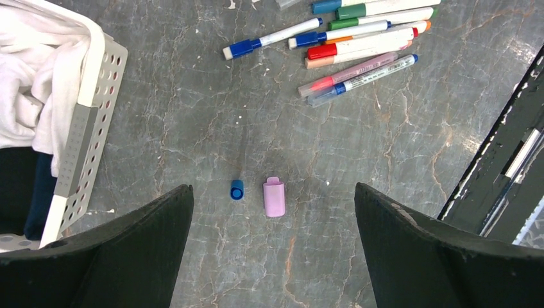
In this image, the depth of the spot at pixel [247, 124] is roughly 316 mm.
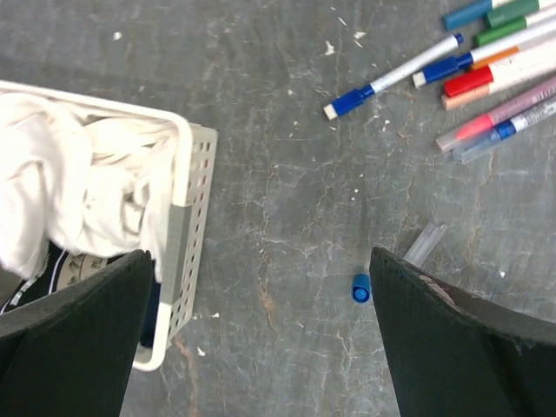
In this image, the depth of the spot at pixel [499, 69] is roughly 266 mm.
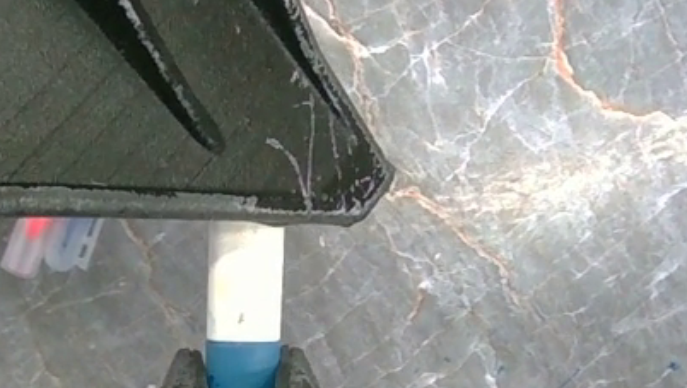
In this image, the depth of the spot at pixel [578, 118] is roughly 256 mm.
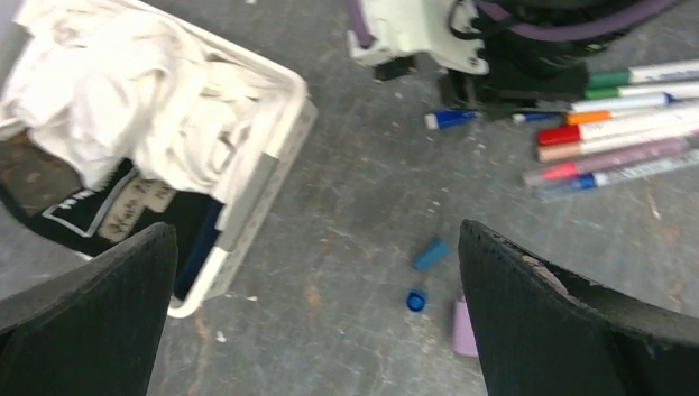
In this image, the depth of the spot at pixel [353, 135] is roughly 435 mm.
